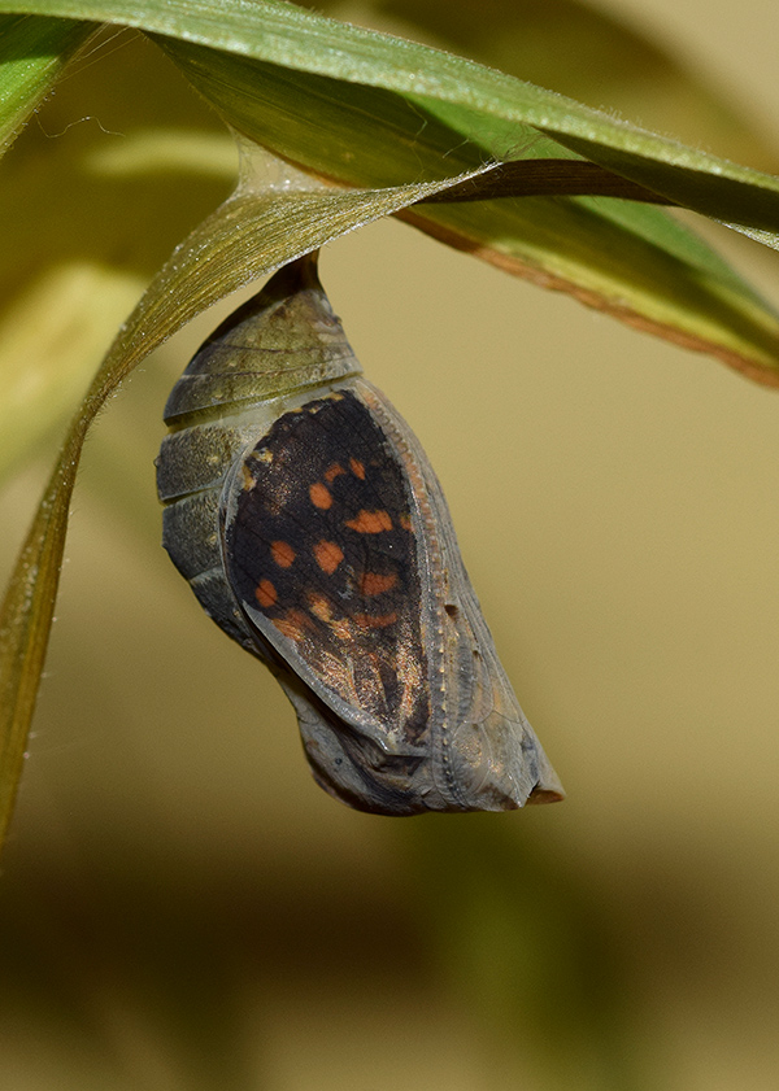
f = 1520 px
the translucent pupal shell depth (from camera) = 50 millimetres
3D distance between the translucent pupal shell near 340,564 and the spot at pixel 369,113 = 15 millimetres
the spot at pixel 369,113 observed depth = 44 millimetres
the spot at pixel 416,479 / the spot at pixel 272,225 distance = 11 millimetres
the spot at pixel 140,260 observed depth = 59 millimetres
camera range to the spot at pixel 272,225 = 43 millimetres
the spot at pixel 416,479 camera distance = 50 millimetres
